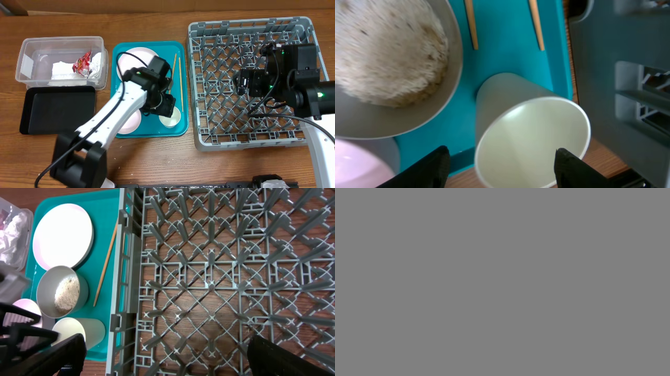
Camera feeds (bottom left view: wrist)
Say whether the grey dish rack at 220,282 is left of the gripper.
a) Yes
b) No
b
